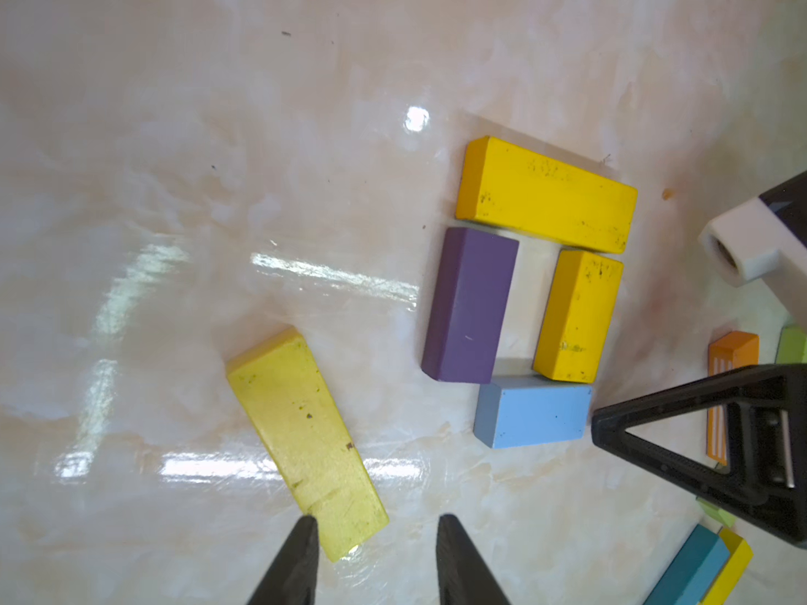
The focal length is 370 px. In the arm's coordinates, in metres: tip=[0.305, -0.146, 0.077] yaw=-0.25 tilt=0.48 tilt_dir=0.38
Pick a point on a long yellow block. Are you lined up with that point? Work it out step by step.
Long yellow block: pixel (278, 385)
Spot straight below the gripper: (330, 438)
Error right in the image ~ -0.018 m
Error up in the image ~ 0.022 m
Image right, in the arm's axes = (cos(yaw), sin(yaw)) = (cos(-0.25), sin(-0.25)) = (0.969, -0.247)
Image up, in the arm's axes = (-sin(yaw), cos(yaw)) = (0.247, 0.969)
Move = error right * image right + error up * image up = -0.018 * (0.969, -0.247) + 0.022 * (0.247, 0.969) = (-0.012, 0.026) m
New position = tip + move = (0.305, -0.146) + (-0.012, 0.026) = (0.293, -0.120) m
Length of the move = sqrt((-0.012)**2 + 0.026**2) = 0.029 m
Lined up (within 0.02 m)? 0.029 >= 0.02, so no
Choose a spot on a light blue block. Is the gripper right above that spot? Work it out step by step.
Light blue block: pixel (531, 410)
Spot straight below the gripper: (330, 438)
Error right in the image ~ 0.097 m
Error up in the image ~ -0.005 m, after correcting for the viewing angle (in raw pixels, the point is above the landing spot)
Image right, in the arm's axes = (cos(yaw), sin(yaw)) = (cos(-0.25), sin(-0.25)) = (0.969, -0.247)
Image up, in the arm's axes = (-sin(yaw), cos(yaw)) = (0.247, 0.969)
Move = error right * image right + error up * image up = 0.097 * (0.969, -0.247) + (-0.005) * (0.247, 0.969) = (0.093, -0.029) m
New position = tip + move = (0.305, -0.146) + (0.093, -0.029) = (0.398, -0.175) m
Length of the move = sqrt(0.093**2 + (-0.029)**2) = 0.097 m
Lined up (within 0.02 m)? 0.097 >= 0.02, so no
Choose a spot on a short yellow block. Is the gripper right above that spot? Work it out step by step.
Short yellow block: pixel (586, 279)
Spot straight below the gripper: (330, 438)
Error right in the image ~ 0.126 m
Error up in the image ~ 0.053 m
Image right, in the arm's axes = (cos(yaw), sin(yaw)) = (cos(-0.25), sin(-0.25)) = (0.969, -0.247)
Image up, in the arm's axes = (-sin(yaw), cos(yaw)) = (0.247, 0.969)
Move = error right * image right + error up * image up = 0.126 * (0.969, -0.247) + 0.053 * (0.247, 0.969) = (0.135, 0.020) m
New position = tip + move = (0.305, -0.146) + (0.135, 0.020) = (0.440, -0.126) m
Length of the move = sqrt(0.135**2 + 0.020**2) = 0.136 m
Lined up (within 0.02 m)? 0.136 >= 0.02, so no
